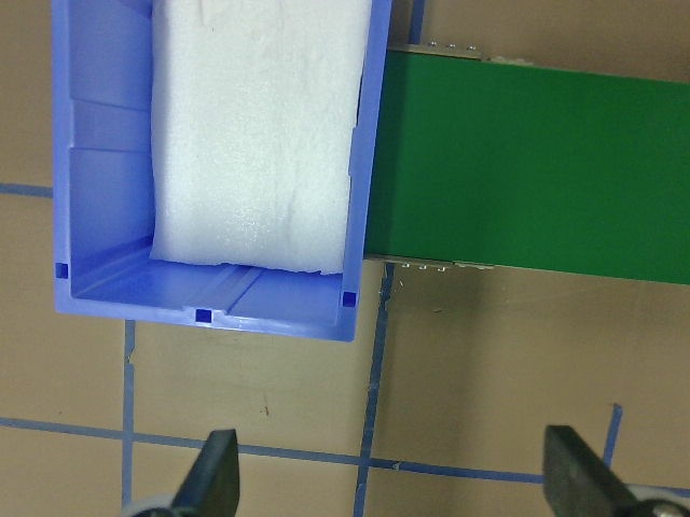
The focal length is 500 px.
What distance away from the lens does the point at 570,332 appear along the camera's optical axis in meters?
0.48

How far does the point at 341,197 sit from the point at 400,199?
0.185 ft

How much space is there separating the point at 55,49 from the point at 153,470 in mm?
408

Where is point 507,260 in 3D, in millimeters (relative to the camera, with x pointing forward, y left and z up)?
(401, -122, -1)

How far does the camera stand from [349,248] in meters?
0.33

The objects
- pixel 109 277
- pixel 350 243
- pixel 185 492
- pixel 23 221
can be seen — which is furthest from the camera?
pixel 23 221

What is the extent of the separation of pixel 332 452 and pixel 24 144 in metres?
0.41

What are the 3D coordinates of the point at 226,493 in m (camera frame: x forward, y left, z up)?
(0.128, 0.032, -0.060)

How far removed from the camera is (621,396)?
19.41 inches

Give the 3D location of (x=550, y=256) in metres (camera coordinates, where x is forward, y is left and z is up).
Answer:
(0.400, -0.156, 0.001)

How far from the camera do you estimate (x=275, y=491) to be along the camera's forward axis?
0.52m

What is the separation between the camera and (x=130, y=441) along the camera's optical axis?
20.18 inches

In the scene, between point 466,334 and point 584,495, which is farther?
point 466,334

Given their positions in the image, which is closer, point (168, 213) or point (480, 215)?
point (480, 215)

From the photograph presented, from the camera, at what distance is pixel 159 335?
0.49m

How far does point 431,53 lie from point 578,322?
28.1 cm

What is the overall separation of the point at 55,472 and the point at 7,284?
206 mm

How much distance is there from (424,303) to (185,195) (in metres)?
0.23

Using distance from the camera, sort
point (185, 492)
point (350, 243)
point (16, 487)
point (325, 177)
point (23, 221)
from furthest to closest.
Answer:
point (16, 487), point (23, 221), point (325, 177), point (350, 243), point (185, 492)

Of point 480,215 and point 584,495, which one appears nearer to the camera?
point 584,495

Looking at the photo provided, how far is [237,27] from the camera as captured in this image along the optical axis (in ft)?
1.32

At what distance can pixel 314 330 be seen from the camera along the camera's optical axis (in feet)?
1.11

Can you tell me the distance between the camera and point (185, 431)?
1.669 feet
